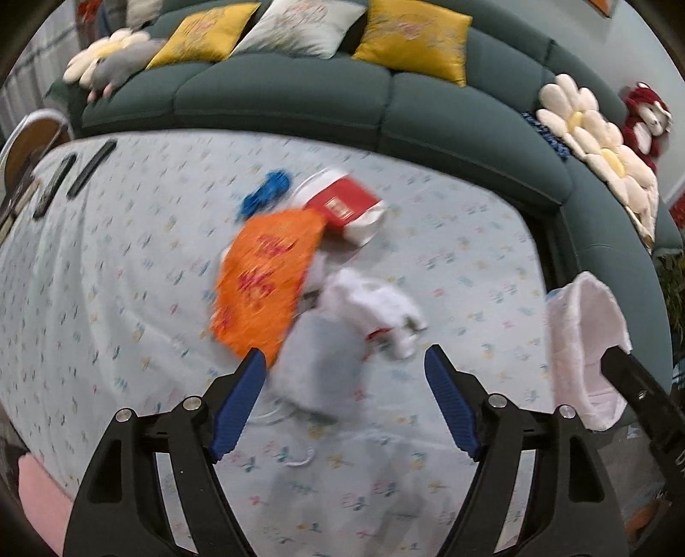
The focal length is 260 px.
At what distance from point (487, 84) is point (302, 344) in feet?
4.190

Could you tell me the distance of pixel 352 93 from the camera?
2.028 feet

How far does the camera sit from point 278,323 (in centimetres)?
20.1

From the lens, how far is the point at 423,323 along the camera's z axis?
0.814ft

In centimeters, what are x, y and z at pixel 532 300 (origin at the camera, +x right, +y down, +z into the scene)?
(25.3, 3.0, 28.6)

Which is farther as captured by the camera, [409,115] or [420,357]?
[409,115]

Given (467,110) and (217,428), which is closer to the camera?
(217,428)

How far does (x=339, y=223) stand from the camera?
0.858 ft

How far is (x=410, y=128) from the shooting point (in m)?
0.633

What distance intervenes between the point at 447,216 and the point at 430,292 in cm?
12.5

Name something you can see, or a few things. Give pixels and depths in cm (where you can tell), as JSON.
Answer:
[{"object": "orange wrapper", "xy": [265, 274], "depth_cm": 20.7}, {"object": "blue scrap", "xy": [265, 196], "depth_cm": 28.7}, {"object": "bin", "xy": [586, 342]}, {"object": "patterned tablecloth", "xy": [129, 265], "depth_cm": 23.5}]

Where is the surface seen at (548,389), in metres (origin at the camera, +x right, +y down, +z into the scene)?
(0.251, 0.137, 0.229)

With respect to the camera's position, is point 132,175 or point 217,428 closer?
point 217,428

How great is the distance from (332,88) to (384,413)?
781 mm

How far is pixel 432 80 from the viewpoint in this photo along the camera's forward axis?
2.363 ft

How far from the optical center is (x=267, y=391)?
205 mm

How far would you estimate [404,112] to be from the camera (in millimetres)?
620

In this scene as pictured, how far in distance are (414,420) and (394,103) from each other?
0.756m
